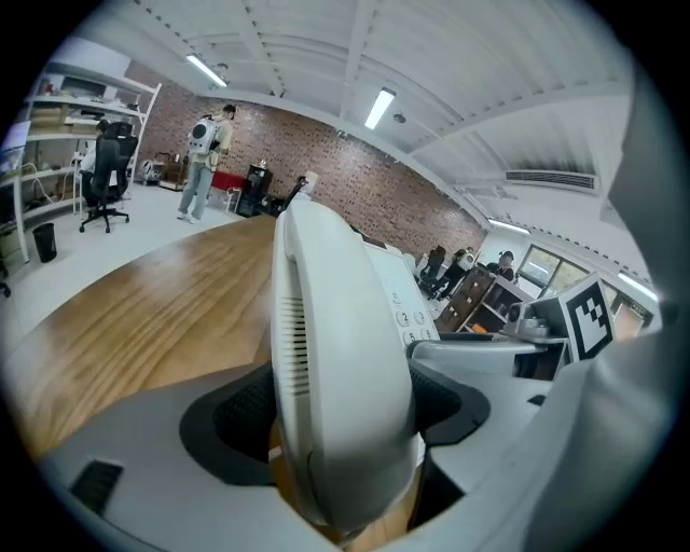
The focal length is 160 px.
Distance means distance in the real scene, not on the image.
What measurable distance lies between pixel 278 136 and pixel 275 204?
169.4 centimetres

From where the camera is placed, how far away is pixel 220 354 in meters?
0.151

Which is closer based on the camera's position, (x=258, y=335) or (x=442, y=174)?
(x=258, y=335)

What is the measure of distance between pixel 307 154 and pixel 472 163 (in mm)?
3072

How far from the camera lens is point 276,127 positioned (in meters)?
2.467

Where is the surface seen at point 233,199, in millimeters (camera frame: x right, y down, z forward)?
(-2103, -1383, 2599)

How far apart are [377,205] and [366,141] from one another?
1.349 m

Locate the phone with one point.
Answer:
(334, 367)

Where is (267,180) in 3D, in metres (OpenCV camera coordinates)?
(-1.489, -1.807, 2.773)

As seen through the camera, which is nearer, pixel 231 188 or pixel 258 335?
pixel 258 335

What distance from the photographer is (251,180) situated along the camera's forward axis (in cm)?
254.4

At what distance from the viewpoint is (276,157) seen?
2723mm

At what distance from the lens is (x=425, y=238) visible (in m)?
3.685

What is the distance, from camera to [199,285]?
21.5 centimetres

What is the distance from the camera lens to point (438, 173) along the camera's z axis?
3004 mm

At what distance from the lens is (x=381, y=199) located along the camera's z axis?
3260 mm

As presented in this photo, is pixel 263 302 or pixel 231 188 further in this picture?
pixel 231 188

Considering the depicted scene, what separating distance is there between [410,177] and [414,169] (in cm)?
19.6
